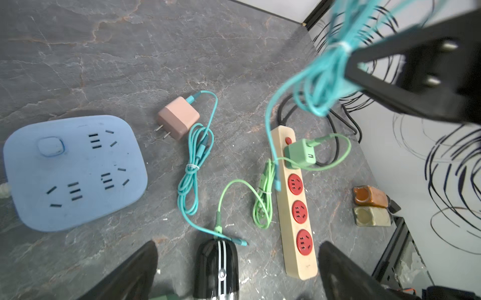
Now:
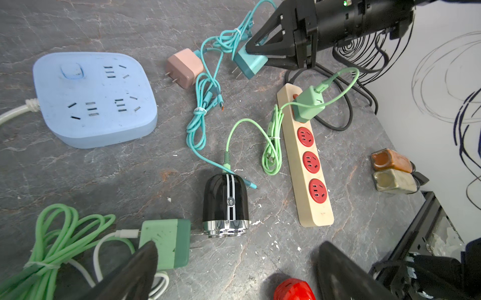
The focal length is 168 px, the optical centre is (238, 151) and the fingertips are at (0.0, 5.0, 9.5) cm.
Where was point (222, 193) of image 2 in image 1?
[214, 266]
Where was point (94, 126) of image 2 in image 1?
[78, 212]
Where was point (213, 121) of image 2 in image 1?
[205, 173]
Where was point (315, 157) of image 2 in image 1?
[303, 206]
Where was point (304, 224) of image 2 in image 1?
[290, 274]
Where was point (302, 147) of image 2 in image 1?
[292, 196]
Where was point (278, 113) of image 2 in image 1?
[271, 167]
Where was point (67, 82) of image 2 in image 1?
[45, 161]
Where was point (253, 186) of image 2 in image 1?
[243, 244]
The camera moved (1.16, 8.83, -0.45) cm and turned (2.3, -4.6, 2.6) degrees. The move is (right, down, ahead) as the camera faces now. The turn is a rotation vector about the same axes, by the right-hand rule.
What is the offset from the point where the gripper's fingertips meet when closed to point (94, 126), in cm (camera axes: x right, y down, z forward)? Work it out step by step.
Match in image 1: (78, 212)
Lens distortion: small
Without the rotation = (78, 212) rotated by (-2.3, 4.6, -2.6) degrees = (103, 222)
Shift in y = 222 - 126 = 96 px
Pixels from centre = 222 - 151 = 71 px
Depth = (focal length * move down - pixels from centre * move ahead) / shift = (168 * 8.83 - 71 * (-0.45)) / 96 = (1483.44 - (-31.95)) / 96 = 1515.39 / 96 = 15.8 cm
Right of the camera = (x - centre x) * depth / focal length = (94 - 238) * 15.8 / 168 = -13.5 cm
Down from the camera = (y - centre y) * depth / focal length = (126 - 151) * 15.8 / 168 = -2.4 cm
Offset = (right, down, depth) - fingertips = (-13.5, -2.4, 15.8) - (0.0, 5.0, 9.5) = (-13.5, -7.4, 6.3) cm
Between the fingers? no
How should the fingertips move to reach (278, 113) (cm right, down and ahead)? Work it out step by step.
Match in image 1: (271, 167)
Lens distortion: small
Without the rotation = (271, 167) rotated by (-2.3, 4.6, -2.6) degrees = (286, 172)
Shift in y = 172 - 113 = 59 px
Pixels from centre = 172 - 151 = 21 px
Depth = (focal length * move down - pixels from centre * move ahead) / shift = (168 * 8.83 - 21 * (-0.45)) / 59 = (1483.44 - (-9.45)) / 59 = 1492.89 / 59 = 25.3 cm
Right of the camera: about 5.9 cm
Down from the camera: about -5.4 cm
Offset = (right, down, depth) - fingertips = (5.9, -5.4, 25.3) - (0.0, 5.0, 9.5) = (5.9, -10.4, 15.8) cm
Between the fingers? no
